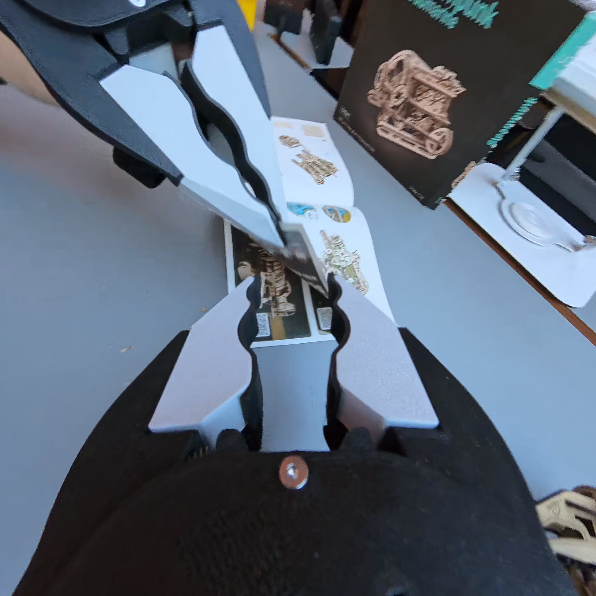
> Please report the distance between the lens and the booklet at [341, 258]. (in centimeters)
23.4
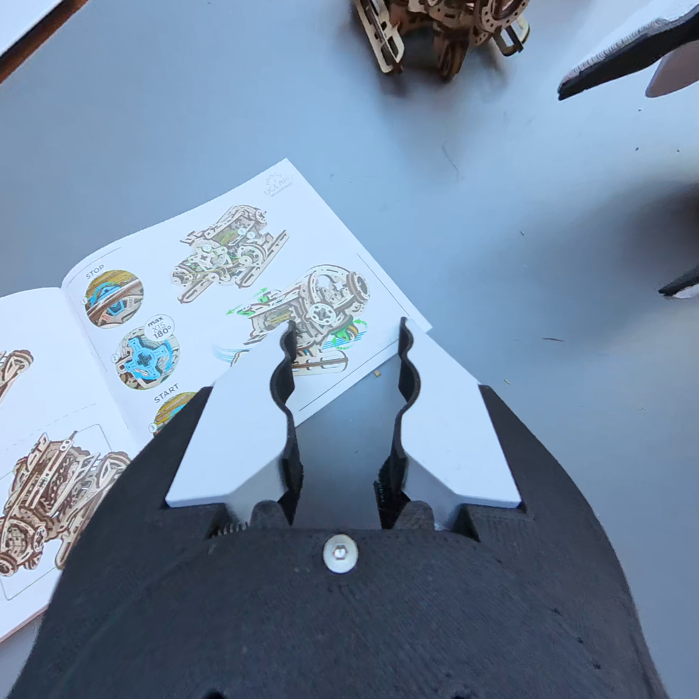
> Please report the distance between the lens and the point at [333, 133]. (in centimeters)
19.1
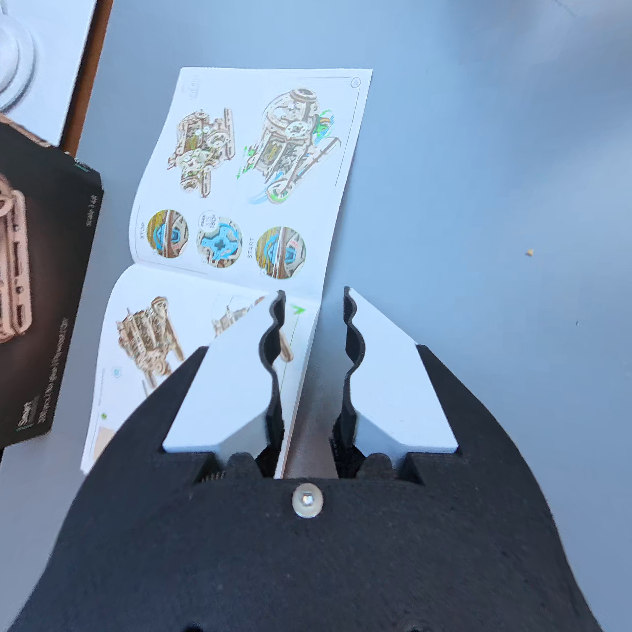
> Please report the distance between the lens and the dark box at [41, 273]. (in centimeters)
17.3
